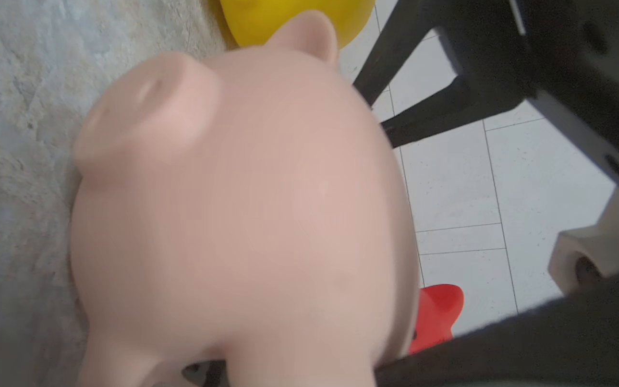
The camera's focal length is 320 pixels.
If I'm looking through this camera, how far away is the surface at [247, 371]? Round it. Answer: 7 centimetres
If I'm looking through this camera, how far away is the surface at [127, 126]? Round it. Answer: 6 centimetres
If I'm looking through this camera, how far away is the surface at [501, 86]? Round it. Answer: 14 centimetres
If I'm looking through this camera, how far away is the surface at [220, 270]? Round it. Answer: 6 centimetres
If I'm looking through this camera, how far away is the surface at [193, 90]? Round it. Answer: 7 centimetres
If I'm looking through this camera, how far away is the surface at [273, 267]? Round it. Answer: 7 centimetres
